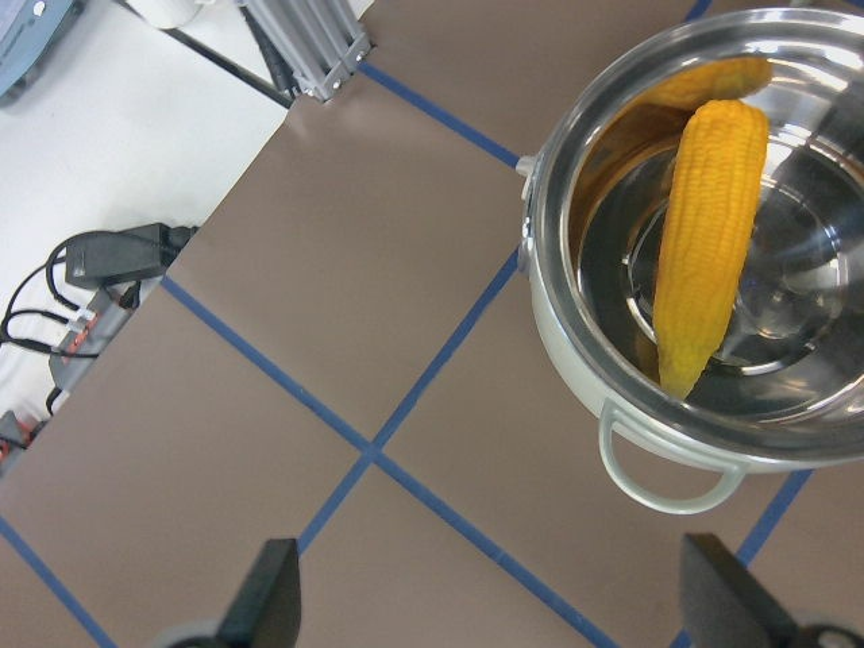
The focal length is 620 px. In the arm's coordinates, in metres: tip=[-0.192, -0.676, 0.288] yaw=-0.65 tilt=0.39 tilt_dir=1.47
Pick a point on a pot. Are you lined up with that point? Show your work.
Pot: at (807, 343)
Where the gripper would land: (541, 497)
Gap right in the picture ~ 0.166 m
Gap up in the picture ~ 0.091 m
Picture right, in the arm's axes = (cos(yaw), sin(yaw)) = (cos(-0.65), sin(-0.65)) = (0.796, -0.605)
Picture up, in the arm's axes = (-sin(yaw), cos(yaw)) = (0.605, 0.796)
Move = gap right * picture right + gap up * picture up = 0.166 * (0.796, -0.605) + 0.091 * (0.605, 0.796) = (0.187, -0.028) m
New position = tip + move = (-0.192, -0.676) + (0.187, -0.028) = (-0.005, -0.704) m
Distance to move = sqrt(0.187**2 + (-0.028)**2) = 0.189 m
Lined up (within 0.02 m)? 0.189 >= 0.02, so no
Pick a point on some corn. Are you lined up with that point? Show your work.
Corn: at (724, 141)
Where the gripper would land: (541, 497)
Gap right in the picture ~ 0.120 m
Gap up in the picture ~ 0.203 m
Picture right, in the arm's axes = (cos(yaw), sin(yaw)) = (cos(-0.65), sin(-0.65)) = (0.796, -0.605)
Picture up, in the arm's axes = (-sin(yaw), cos(yaw)) = (0.605, 0.796)
Move = gap right * picture right + gap up * picture up = 0.120 * (0.796, -0.605) + 0.203 * (0.605, 0.796) = (0.218, 0.089) m
New position = tip + move = (-0.192, -0.676) + (0.218, 0.089) = (0.026, -0.587) m
Distance to move = sqrt(0.218**2 + 0.089**2) = 0.235 m
Lined up (within 0.02 m)? 0.235 >= 0.02, so no
